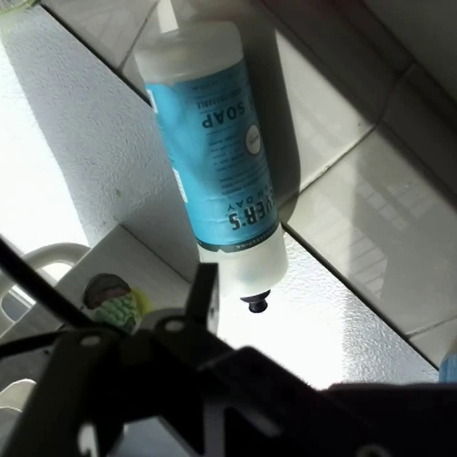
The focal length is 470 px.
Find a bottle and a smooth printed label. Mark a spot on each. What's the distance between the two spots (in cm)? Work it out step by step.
Bottle: at (192, 68), depth ~ 25.0 cm
Smooth printed label: at (203, 106), depth ~ 25.9 cm
Offset in the image plane ~ 1.9 cm
Depth offset = 25.9 - 25.0 = 0.9 cm
Distance = sqrt(offset in the image plane**2 + depth offset**2) = sqrt(1.9**2 + 0.9**2) = 2.1 cm
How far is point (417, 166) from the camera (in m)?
0.30
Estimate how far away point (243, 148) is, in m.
0.28
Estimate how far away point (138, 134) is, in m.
0.36
